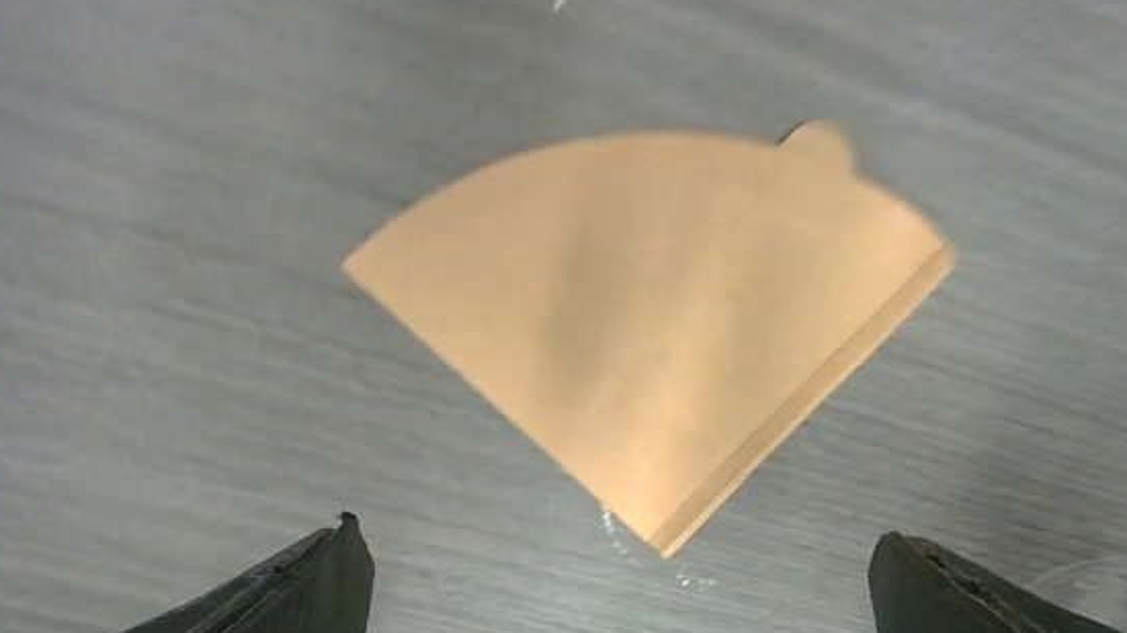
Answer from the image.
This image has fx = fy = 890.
object width the brown fan-shaped paper coffee filter located at (646, 324) ... 10.0 centimetres
depth to the brown fan-shaped paper coffee filter located at (646, 324) ... 23.4 centimetres
the grey table located at (82, 263) camera range ... 21.8 centimetres
